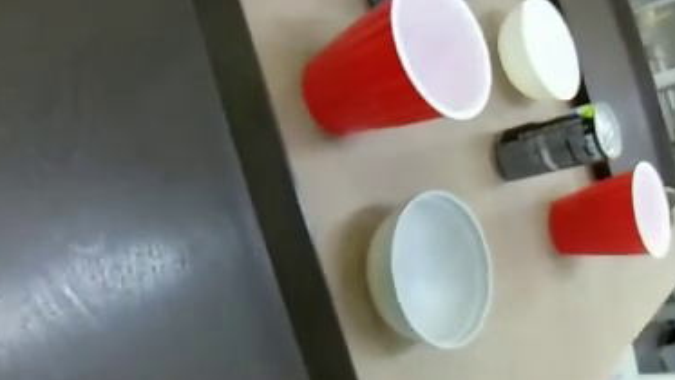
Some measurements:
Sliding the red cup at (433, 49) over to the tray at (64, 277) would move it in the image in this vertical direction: down.
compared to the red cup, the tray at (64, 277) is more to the left in this shot.
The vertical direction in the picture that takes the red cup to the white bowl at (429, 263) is down.
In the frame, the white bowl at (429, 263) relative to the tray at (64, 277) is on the right.
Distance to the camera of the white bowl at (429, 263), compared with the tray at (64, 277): farther.
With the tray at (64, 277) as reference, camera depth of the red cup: farther.
